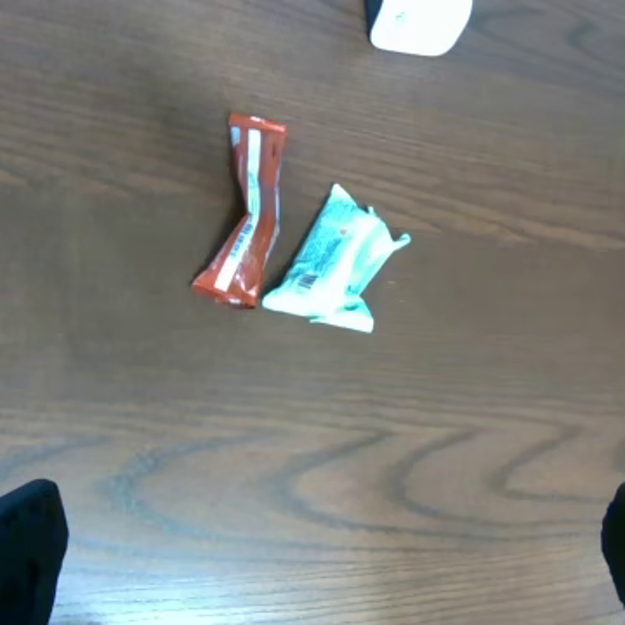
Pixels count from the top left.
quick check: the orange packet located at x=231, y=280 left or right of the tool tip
Left.
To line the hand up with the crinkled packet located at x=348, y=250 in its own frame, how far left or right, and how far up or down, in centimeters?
1.0 centimeters to the right, 8.0 centimeters down.
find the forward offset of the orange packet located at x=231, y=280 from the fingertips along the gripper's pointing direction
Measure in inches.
12.9 inches.
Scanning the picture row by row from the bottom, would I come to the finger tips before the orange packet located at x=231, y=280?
Yes.
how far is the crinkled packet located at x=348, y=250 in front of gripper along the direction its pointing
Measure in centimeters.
35.1 centimeters.
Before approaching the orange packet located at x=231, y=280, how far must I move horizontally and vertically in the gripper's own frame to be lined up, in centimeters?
7.9 centimeters to the left, 9.5 centimeters down.
